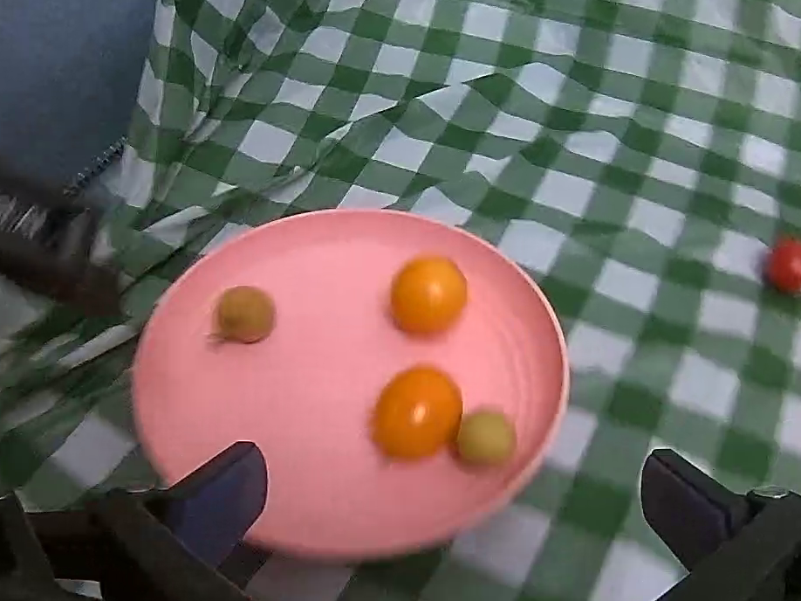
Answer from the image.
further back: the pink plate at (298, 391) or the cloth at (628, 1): cloth
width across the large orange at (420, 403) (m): 0.037
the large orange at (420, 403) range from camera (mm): 266
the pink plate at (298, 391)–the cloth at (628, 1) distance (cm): 40.6
